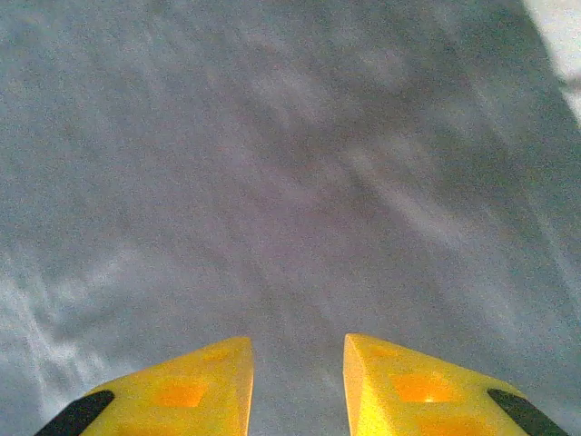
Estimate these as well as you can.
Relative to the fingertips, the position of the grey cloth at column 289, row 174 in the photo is higher.
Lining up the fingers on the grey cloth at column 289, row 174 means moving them 0.3 centimeters left and 2.4 centimeters up.
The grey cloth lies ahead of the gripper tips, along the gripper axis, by 7.1 centimeters.
